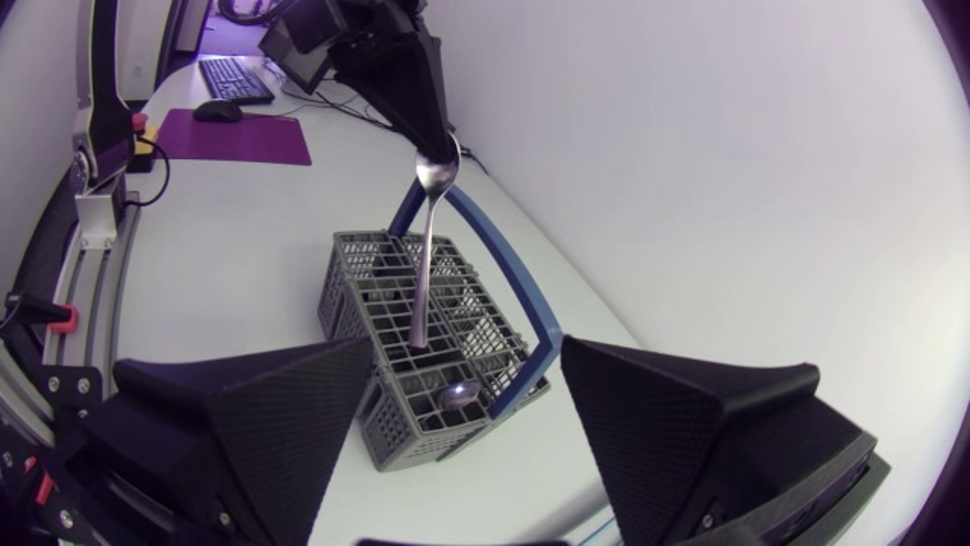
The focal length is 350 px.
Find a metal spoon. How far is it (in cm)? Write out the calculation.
Pixel: (459, 393)
Edges: (438, 405), (479, 384)
Apparent size = sqrt((479 - 438)^2 + (405 - 384)^2) = 46 px
Physical size: about 3.3 cm
Distance = focal length * physical size / apparent size = 350 * 3.3 / 46 = 25.1 cm
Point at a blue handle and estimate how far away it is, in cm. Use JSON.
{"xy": [526, 290], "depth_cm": 22.9}
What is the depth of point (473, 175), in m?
0.986
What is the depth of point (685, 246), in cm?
62.7
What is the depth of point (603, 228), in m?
0.776
